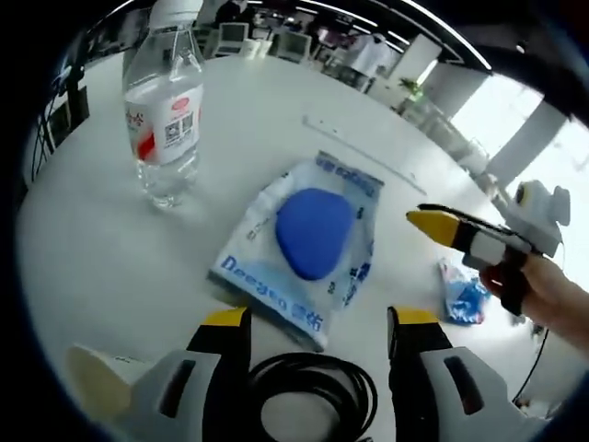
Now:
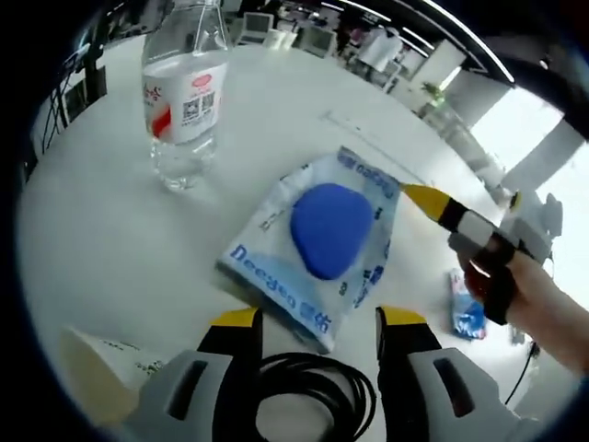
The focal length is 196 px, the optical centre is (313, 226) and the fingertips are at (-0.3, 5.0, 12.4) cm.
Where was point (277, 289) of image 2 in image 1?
[267, 293]
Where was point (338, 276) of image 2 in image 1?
[325, 276]
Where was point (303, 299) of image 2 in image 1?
[293, 301]
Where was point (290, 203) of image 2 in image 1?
[273, 210]
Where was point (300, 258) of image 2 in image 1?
[287, 262]
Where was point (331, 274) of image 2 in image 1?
[318, 275]
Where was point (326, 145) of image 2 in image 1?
[304, 149]
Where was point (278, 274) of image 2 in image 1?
[267, 280]
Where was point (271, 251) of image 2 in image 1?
[258, 259]
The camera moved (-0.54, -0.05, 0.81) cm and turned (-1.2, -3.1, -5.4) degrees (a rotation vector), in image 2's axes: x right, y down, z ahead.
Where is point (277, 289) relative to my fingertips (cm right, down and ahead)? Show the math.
Match in image 1: (267, 293)
Lens distortion: small
Without the rotation = (267, 293) rotated by (1.2, 3.1, 5.4) degrees = (273, 284)
Parallax in y = 284 - 289 = -5 px, too small to triangulate
Depth by eye ≈ 12.4 cm
Right of the camera ≈ -2.4 cm
Down from the camera ≈ 4.2 cm
Offset = (right, down, depth) - fingertips = (-2.4, 4.2, 12.4) - (-0.3, 5.0, 12.4) = (-2.1, -0.8, 0.0) cm
Would the fingertips close on that exact spot? maybe
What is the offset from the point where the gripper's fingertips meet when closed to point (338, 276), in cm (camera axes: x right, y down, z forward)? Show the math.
Match in image 1: (325, 276)
Lens distortion: small
Without the rotation = (325, 276) rotated by (1.2, 3.1, 5.4) degrees = (331, 273)
Parallax in x = 331 - 338 = -7 px, too small to triangulate
Depth by eye ≈ 15.9 cm
Right of the camera = (x - centre x) × depth / focal length = (338 - 313) × 15.9 / 196 = 2.0 cm
Down from the camera = (y - centre y) × depth / focal length = (276 - 226) × 15.9 / 196 = 4.1 cm
Offset = (right, down, depth) - fingertips = (2.0, 4.1, 15.9) - (-0.3, 5.0, 12.4) = (2.3, -0.9, 3.5) cm
Would the fingertips close on that exact spot? no
